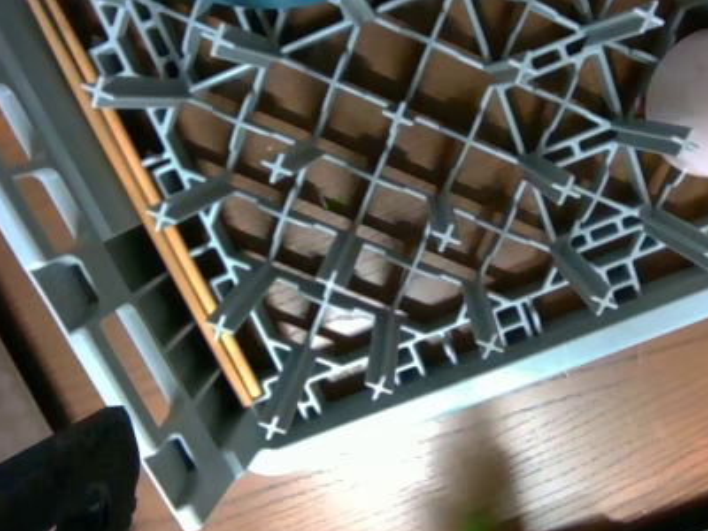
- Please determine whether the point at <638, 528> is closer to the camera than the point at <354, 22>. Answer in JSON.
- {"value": false}
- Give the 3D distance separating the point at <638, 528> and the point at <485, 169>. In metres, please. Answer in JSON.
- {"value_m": 0.270}
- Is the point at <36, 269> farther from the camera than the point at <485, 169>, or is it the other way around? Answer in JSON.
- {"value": "point at <485, 169>"}
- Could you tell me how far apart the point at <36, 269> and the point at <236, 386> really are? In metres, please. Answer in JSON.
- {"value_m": 0.132}
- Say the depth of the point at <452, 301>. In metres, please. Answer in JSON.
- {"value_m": 0.339}
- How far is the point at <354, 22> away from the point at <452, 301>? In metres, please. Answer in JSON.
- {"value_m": 0.164}
